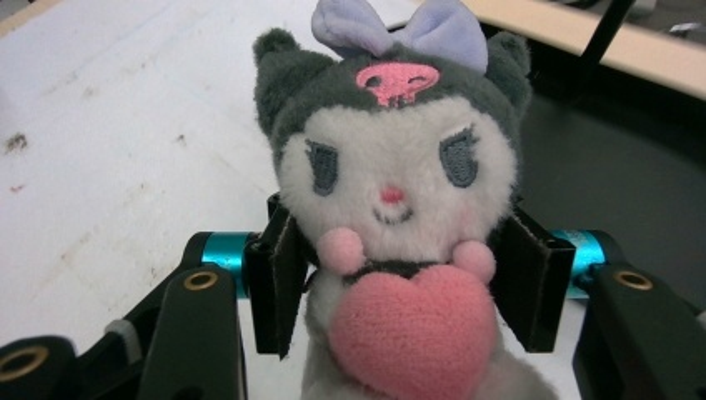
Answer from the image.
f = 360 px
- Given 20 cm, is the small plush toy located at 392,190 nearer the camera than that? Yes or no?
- Yes
